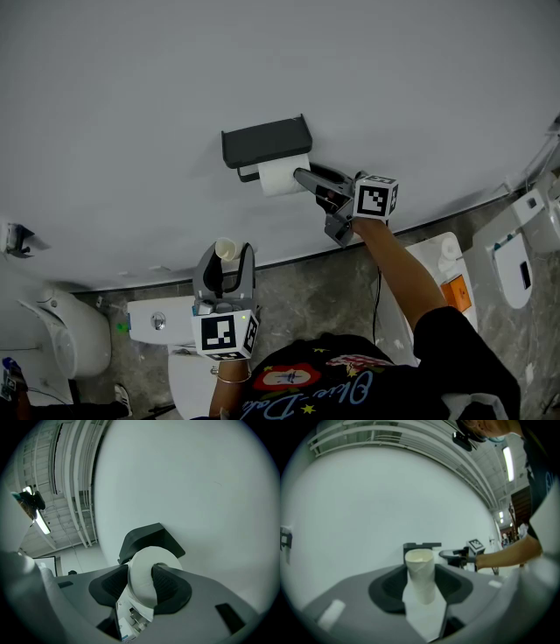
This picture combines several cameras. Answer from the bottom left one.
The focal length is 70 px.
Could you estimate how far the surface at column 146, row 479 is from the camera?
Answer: 170 millimetres
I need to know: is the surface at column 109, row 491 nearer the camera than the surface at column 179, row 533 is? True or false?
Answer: False
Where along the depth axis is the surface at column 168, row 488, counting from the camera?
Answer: 133 millimetres
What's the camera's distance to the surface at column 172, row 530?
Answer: 153 millimetres
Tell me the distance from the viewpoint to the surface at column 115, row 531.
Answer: 466 millimetres
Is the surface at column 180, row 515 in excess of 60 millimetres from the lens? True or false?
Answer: True
